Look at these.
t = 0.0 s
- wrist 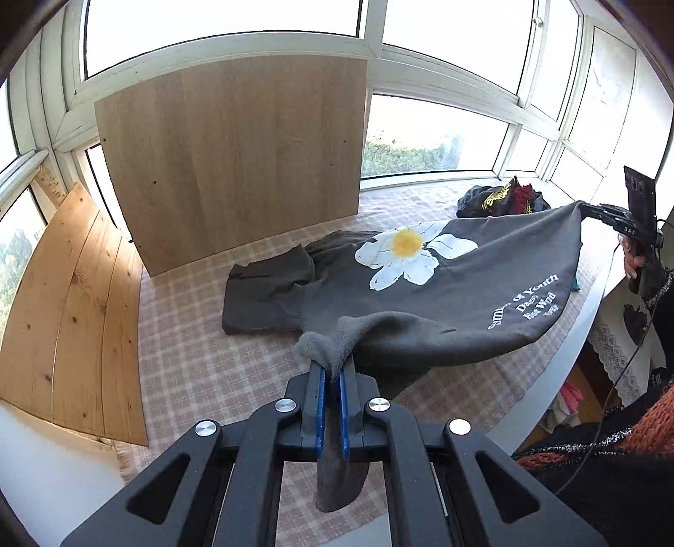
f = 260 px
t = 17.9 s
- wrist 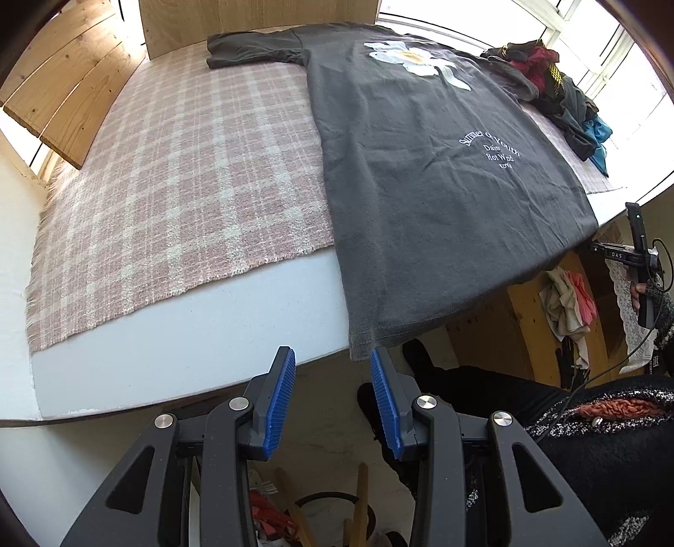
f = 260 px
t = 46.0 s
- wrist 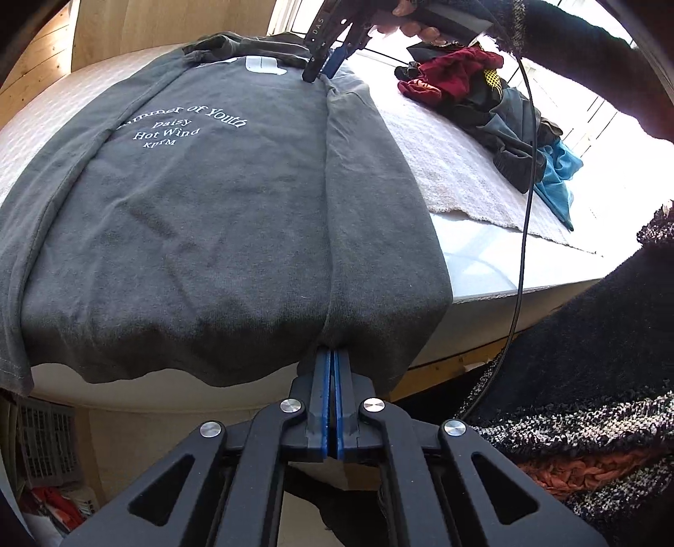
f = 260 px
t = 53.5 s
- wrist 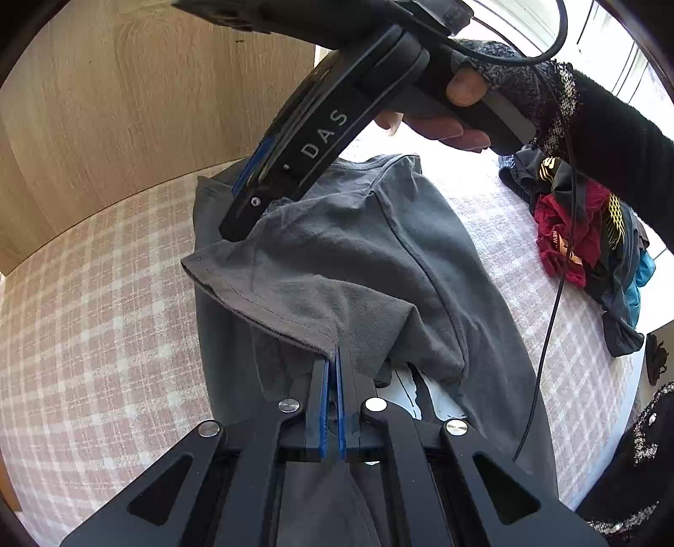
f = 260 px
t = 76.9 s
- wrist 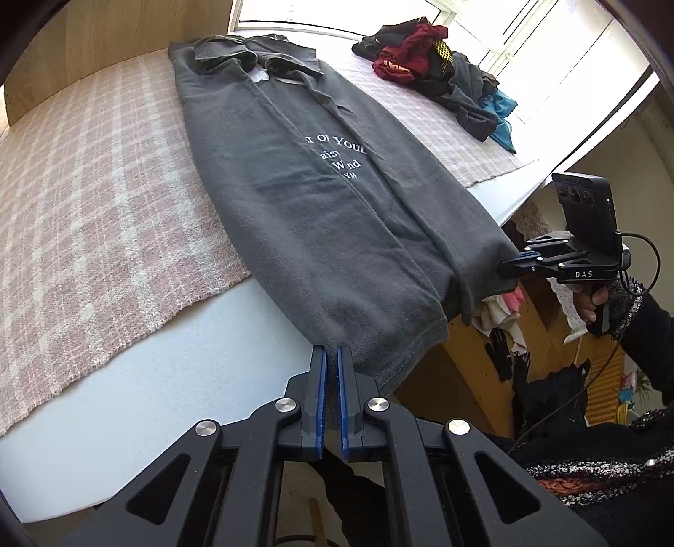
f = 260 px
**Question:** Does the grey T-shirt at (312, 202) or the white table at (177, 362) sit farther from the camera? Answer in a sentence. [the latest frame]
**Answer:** Ranking the grey T-shirt at (312, 202) and the white table at (177, 362) by depth, the farther comes out as the grey T-shirt.

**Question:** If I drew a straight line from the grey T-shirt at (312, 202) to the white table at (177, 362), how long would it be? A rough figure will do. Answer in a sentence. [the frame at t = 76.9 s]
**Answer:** The distance from the grey T-shirt at (312, 202) to the white table at (177, 362) is 5 in.

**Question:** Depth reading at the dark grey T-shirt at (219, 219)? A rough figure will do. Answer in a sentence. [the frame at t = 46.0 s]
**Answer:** Looking through the camera, the dark grey T-shirt at (219, 219) is about 5 in away.

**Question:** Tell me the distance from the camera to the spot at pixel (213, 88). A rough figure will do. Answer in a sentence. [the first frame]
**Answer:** Measured from the camera, the spot at pixel (213, 88) is 13 in away.

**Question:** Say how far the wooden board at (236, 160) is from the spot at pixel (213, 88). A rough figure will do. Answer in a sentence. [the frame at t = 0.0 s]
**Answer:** The distance from the wooden board at (236, 160) to the spot at pixel (213, 88) is 6 in.

